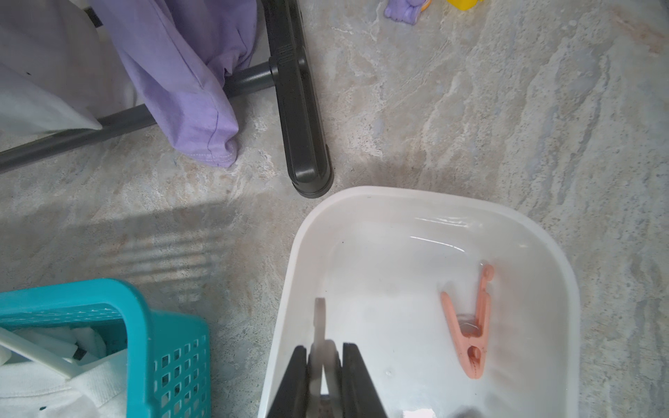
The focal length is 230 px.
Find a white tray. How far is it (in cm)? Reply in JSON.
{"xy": [362, 202], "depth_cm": 17.4}
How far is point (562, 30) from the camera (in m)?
0.215
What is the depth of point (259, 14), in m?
0.267
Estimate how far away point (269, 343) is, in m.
0.217
